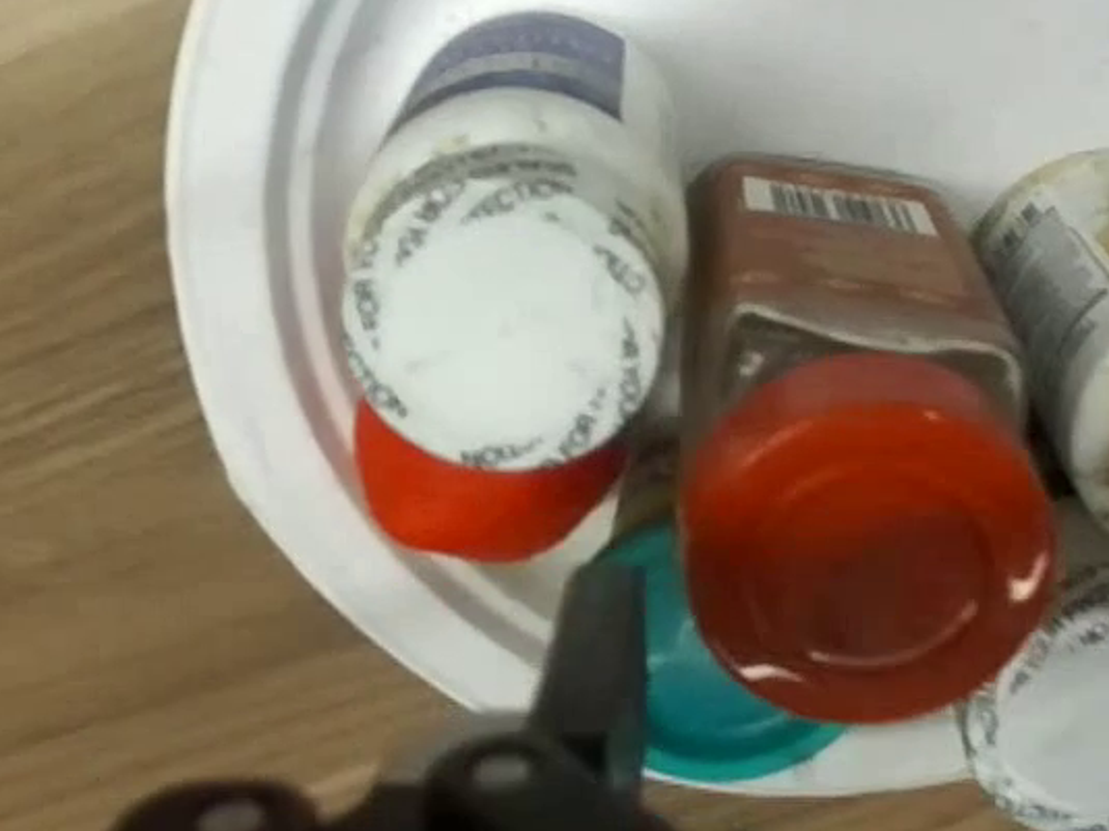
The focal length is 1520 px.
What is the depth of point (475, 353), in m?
0.184
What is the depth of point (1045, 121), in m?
0.263
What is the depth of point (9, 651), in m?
0.300
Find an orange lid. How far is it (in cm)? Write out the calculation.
Position in the image: (869, 548)
Endpoints: (683, 538), (1051, 538)
Size in the image = 1051 - 683 = 368 px
Real size: about 4.3 cm
Distance = focal length * real size / size in the image = 1520 * 4.3 / 368 = 17.8 cm
